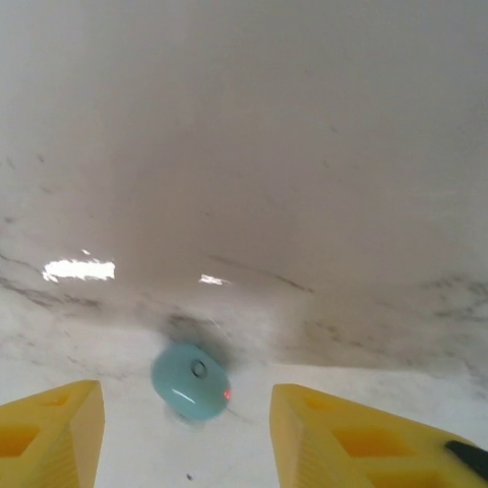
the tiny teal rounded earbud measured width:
2.1 centimeters
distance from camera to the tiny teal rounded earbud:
9.9 centimeters
